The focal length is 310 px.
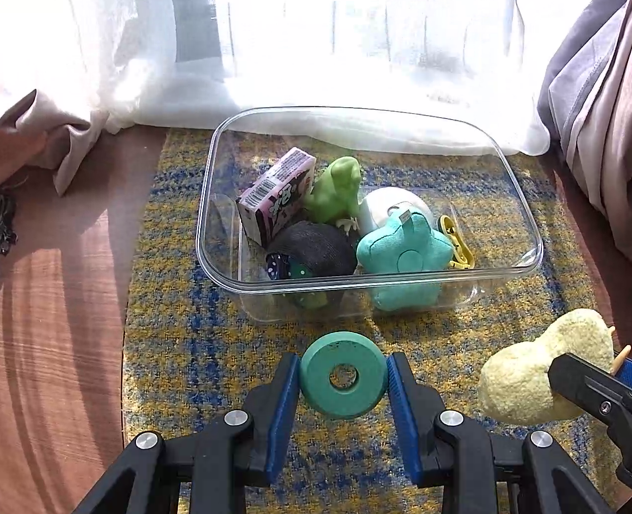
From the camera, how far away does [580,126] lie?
0.25 meters

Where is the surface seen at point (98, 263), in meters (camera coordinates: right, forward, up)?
(-0.213, 0.246, -0.002)

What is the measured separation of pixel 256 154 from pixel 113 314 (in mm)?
205

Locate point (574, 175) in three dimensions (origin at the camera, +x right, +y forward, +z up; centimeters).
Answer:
(35.6, 30.6, 12.6)

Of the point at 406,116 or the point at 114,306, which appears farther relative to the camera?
the point at 406,116

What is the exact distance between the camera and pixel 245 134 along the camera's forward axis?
31.4 cm

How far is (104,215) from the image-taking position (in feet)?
0.88

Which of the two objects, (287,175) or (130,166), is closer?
(287,175)

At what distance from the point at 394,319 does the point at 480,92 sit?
29.5cm

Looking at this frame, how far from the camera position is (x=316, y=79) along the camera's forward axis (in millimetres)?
313

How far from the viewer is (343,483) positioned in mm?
175

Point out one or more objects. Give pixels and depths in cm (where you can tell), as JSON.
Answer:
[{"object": "teal plush star", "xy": [401, 255], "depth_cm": 21.0}, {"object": "black pouch", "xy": [316, 249], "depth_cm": 19.4}, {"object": "pink box", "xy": [277, 195], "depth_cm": 21.9}, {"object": "duck", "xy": [536, 369], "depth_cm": 11.3}, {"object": "clear plastic bin", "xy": [516, 196]}, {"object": "green toy", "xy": [336, 189], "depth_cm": 23.5}]

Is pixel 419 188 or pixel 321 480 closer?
pixel 321 480

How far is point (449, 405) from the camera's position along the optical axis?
0.20 meters

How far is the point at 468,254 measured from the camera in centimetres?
25.0

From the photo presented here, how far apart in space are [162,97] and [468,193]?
377 millimetres

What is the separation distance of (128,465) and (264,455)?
0.04 m

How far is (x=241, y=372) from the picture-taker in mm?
211
